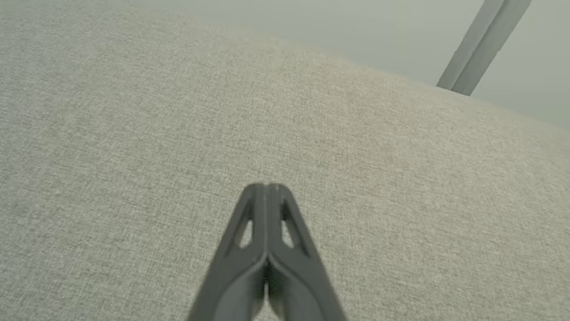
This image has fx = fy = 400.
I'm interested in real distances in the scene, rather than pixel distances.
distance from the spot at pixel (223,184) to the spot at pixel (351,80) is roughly 8.5 inches
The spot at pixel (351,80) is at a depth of 15.6 inches.
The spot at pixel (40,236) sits 6.8 inches from the camera.
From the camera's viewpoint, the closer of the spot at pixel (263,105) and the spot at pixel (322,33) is the spot at pixel (263,105).
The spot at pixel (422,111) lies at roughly 15.0 inches from the camera.
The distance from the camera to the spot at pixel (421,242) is 9.4 inches.
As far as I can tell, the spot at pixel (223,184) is 9.0 inches from the camera.
